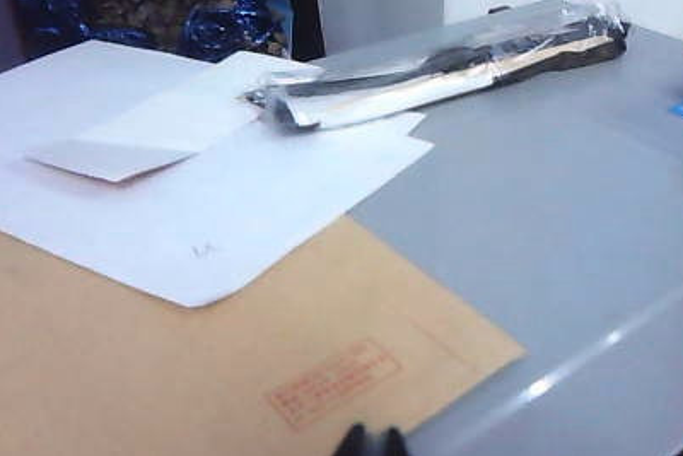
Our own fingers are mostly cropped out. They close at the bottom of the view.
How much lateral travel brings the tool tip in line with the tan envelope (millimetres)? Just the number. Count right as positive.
-85

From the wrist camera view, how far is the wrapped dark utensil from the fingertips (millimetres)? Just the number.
310

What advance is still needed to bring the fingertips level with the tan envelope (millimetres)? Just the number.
89

